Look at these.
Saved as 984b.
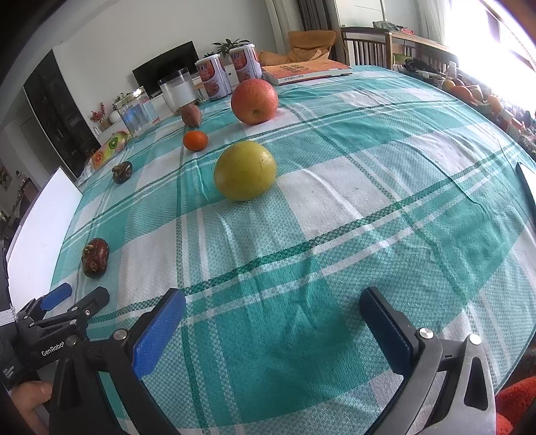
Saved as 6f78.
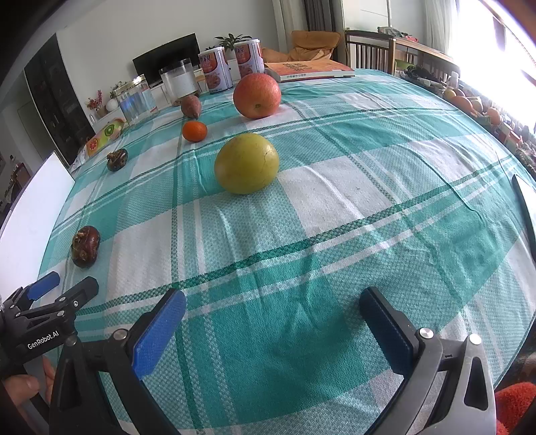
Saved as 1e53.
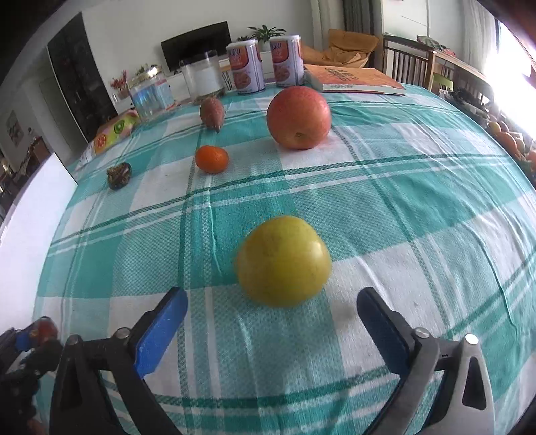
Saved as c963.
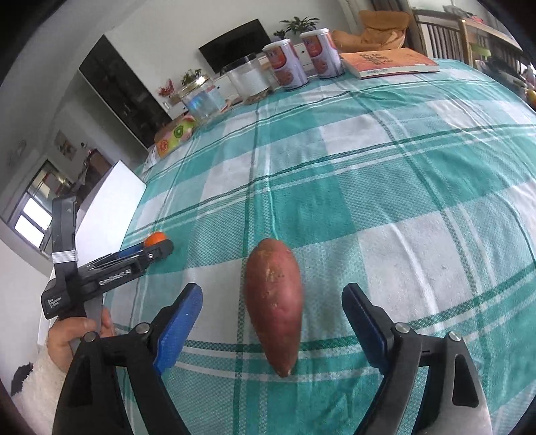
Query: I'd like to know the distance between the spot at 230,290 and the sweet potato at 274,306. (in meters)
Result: 0.069 meters
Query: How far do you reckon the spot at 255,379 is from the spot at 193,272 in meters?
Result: 0.125 meters
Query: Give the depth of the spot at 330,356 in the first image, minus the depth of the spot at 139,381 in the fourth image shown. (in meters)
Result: 0.051 meters
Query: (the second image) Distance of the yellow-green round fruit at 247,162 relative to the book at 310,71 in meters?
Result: 0.410 meters
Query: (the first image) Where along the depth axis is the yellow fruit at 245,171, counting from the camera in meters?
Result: 0.148 meters
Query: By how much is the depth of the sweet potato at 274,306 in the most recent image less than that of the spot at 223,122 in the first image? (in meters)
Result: 0.197 meters
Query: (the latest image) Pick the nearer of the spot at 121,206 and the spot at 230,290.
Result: the spot at 230,290
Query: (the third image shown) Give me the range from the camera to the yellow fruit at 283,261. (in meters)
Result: 0.094 meters
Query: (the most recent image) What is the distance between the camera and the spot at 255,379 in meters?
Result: 0.119 meters
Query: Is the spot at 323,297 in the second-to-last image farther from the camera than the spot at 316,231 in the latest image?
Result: no
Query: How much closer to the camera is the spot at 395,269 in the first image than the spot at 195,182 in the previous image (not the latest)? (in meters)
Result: 0.088 meters
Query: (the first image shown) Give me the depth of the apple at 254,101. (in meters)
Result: 0.231 meters
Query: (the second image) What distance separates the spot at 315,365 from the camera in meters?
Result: 0.089 meters
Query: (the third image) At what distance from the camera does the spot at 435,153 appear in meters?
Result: 0.190 meters
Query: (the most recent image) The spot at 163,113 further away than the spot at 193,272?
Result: yes
